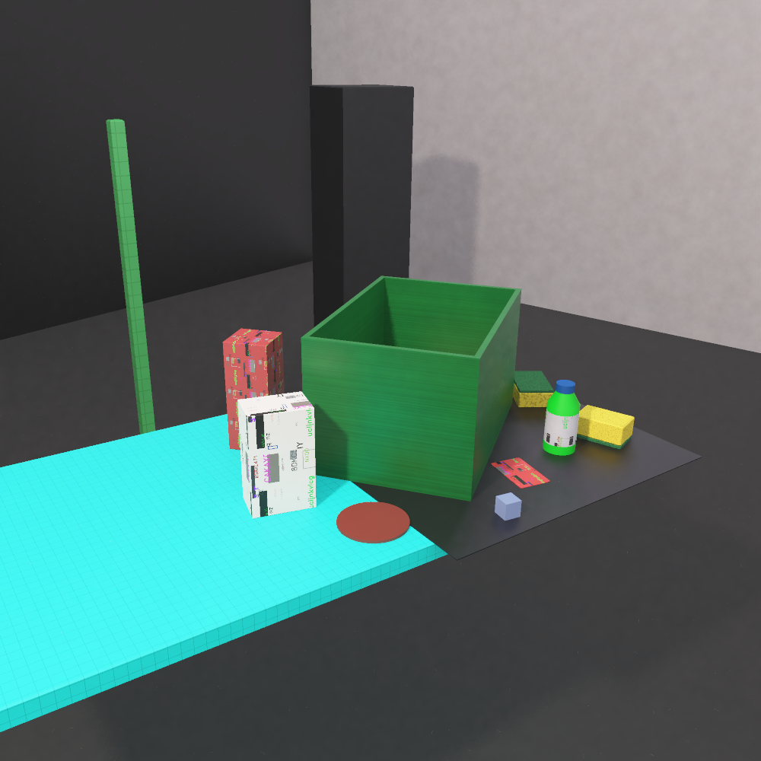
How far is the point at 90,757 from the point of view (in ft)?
5.45

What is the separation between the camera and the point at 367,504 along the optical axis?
113.8 centimetres

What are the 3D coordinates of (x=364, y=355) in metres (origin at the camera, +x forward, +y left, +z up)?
(1.126, 0.022, 0.036)

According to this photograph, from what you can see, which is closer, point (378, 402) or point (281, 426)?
point (281, 426)

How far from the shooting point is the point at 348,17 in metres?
5.04

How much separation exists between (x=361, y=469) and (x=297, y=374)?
8.316ft

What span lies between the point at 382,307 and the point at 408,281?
6.9 cm

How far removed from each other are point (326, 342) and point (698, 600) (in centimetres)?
154.8

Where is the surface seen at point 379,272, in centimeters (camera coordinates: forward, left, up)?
(309.4, 0.4, 42.0)

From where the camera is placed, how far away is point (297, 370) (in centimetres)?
374.5

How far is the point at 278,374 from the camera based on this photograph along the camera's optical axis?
128.5 centimetres

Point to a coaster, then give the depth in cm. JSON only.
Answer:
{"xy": [373, 522], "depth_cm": 109.3}

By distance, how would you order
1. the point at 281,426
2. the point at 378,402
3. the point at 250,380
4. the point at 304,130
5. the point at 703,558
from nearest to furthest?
the point at 281,426
the point at 378,402
the point at 250,380
the point at 703,558
the point at 304,130

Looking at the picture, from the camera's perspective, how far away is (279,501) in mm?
1113

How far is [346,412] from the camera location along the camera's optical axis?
116.8cm

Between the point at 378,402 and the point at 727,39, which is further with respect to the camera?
the point at 727,39

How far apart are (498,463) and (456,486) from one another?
0.14 metres

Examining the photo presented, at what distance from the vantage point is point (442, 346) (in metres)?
1.49
